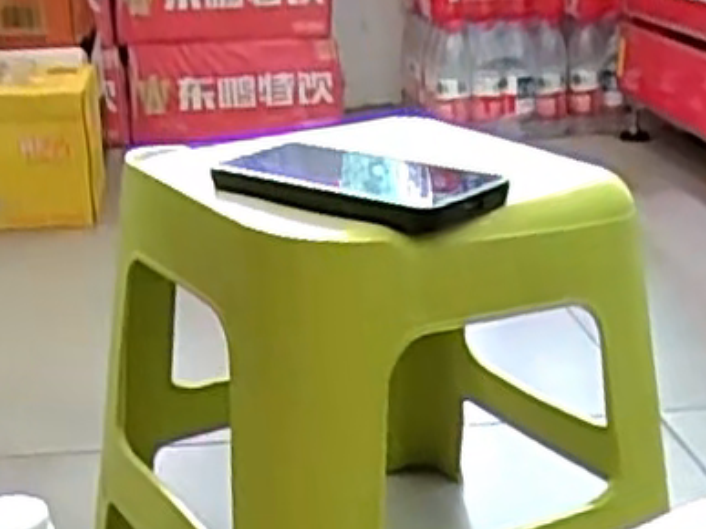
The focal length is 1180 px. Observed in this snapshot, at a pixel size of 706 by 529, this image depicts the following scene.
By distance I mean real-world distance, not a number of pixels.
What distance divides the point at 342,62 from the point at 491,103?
26.9 centimetres

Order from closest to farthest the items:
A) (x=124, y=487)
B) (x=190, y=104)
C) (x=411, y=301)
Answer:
(x=411, y=301) → (x=124, y=487) → (x=190, y=104)

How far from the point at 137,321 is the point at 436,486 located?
34.7 centimetres

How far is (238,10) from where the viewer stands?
1.904m

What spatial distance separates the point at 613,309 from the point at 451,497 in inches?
14.01

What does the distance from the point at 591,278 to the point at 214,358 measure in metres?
0.300

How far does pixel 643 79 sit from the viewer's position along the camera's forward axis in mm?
2120

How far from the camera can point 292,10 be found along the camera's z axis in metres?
1.958

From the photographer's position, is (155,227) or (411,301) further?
(155,227)

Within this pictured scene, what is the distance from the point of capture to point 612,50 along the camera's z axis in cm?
210.6

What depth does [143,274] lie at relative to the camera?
0.714 metres

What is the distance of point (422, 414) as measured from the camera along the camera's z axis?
3.106 feet

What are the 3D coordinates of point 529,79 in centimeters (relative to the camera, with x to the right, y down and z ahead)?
(30.6, -32.0, 206.3)

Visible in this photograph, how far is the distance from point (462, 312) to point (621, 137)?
1.575 m

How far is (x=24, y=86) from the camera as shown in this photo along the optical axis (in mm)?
1538

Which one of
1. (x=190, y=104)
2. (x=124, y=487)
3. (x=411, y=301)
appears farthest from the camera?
(x=190, y=104)

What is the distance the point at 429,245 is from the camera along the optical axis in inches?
24.14

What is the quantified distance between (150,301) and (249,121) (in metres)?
1.322

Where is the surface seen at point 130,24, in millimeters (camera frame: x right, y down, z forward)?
(-356, -383, 1883)

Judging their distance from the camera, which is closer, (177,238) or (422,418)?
(177,238)

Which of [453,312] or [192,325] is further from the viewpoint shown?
[192,325]

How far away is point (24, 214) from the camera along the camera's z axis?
155.8 centimetres

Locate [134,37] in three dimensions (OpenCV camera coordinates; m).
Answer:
(-0.352, -0.366, 1.897)
